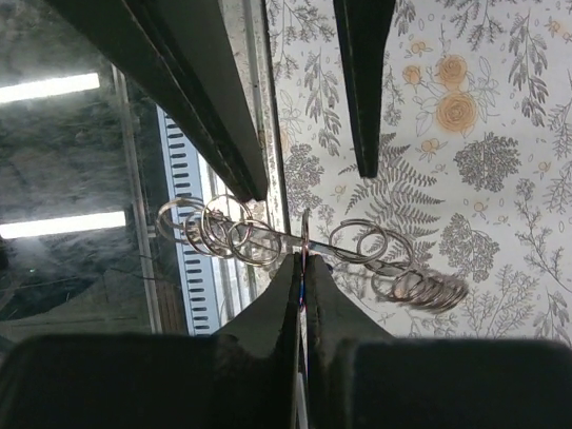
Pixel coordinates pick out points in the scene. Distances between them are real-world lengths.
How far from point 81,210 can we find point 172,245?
0.12 meters

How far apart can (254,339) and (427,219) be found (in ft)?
1.24

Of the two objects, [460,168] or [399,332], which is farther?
[399,332]

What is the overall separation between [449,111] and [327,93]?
12.4 centimetres

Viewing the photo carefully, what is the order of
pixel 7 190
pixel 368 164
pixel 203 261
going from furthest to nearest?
pixel 7 190
pixel 203 261
pixel 368 164

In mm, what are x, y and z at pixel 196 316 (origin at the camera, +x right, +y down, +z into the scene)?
(-104, 119, 488)

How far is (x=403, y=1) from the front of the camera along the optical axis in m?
0.40

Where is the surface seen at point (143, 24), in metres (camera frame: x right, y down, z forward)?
(-0.028, -0.037, 0.081)

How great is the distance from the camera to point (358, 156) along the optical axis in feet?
0.37

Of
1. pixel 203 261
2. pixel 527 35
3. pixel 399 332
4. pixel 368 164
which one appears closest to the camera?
pixel 368 164

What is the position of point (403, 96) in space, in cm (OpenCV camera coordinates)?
(11.9, -11.9, 40.8)

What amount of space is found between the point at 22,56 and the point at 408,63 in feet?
1.42

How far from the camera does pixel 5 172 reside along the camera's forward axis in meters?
0.51

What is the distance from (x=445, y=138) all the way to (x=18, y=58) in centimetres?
48.6

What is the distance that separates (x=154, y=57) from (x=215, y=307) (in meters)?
0.42

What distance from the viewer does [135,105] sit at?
1.524 feet

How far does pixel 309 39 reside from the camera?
41.8cm

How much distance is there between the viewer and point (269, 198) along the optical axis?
451mm

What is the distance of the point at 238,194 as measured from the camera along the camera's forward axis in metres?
0.12

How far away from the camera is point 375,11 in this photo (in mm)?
81

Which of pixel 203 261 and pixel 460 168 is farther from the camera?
pixel 203 261

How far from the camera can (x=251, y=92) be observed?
0.44 m

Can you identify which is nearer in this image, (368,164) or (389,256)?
(368,164)
